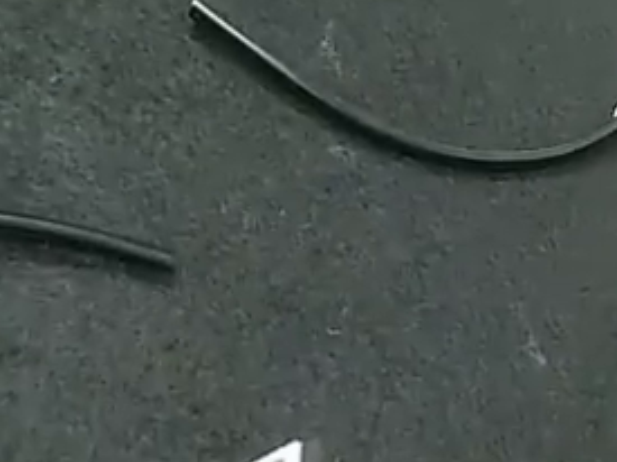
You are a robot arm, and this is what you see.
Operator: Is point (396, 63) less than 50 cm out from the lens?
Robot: Yes
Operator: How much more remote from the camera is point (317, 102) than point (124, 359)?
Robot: 4.9 cm
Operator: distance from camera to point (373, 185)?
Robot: 23.0 cm
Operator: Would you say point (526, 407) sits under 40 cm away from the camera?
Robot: Yes
